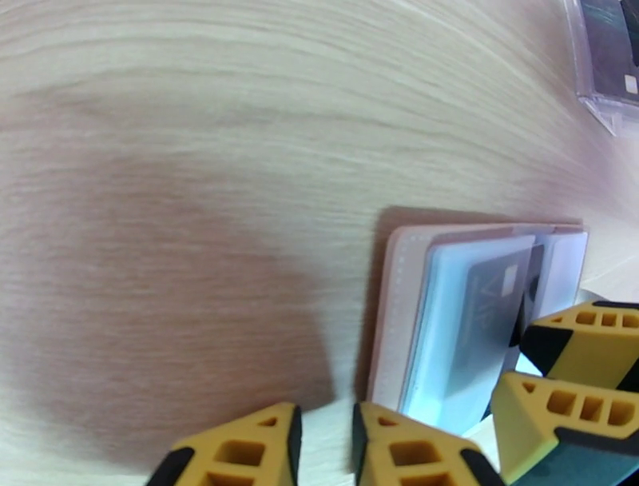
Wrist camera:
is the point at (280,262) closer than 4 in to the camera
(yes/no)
yes
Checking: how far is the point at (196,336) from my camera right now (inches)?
2.9 in
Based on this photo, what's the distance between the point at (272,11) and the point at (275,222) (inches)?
2.0 in
